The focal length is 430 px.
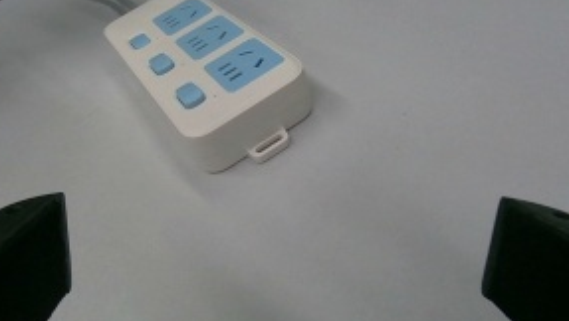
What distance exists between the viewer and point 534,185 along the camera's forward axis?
0.18 m

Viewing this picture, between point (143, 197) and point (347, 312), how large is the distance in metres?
0.12

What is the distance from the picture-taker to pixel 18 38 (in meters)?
0.39

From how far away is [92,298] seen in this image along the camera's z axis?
0.19 meters

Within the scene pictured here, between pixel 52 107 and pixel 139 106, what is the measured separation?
0.256ft

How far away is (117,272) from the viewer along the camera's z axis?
0.20 metres

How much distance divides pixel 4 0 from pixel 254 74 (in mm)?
425

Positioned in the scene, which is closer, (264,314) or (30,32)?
(264,314)

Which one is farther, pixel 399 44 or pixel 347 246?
pixel 399 44

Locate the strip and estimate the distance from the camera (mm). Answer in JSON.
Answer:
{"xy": [209, 64], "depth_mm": 234}

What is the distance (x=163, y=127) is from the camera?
25.5 cm

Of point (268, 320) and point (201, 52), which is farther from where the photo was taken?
point (201, 52)

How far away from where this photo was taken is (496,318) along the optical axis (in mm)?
152

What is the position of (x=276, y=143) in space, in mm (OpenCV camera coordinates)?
(-5, -8, 222)

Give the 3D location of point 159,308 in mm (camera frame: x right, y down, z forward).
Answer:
(-54, 64, 178)

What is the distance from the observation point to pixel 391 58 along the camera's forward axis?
25.0 centimetres

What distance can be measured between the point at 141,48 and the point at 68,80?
0.10 m

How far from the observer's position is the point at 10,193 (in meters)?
0.25
